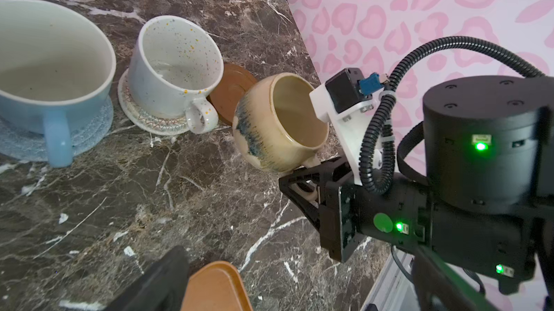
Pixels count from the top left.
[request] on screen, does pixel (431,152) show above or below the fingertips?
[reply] above
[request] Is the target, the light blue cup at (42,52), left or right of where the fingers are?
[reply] left
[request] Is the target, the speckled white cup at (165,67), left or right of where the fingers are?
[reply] left
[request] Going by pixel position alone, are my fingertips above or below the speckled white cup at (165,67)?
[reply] below
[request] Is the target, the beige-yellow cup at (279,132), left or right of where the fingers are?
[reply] left
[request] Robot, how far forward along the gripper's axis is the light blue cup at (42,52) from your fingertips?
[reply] 17 centimetres
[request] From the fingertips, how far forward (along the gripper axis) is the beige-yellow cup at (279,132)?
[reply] 13 centimetres
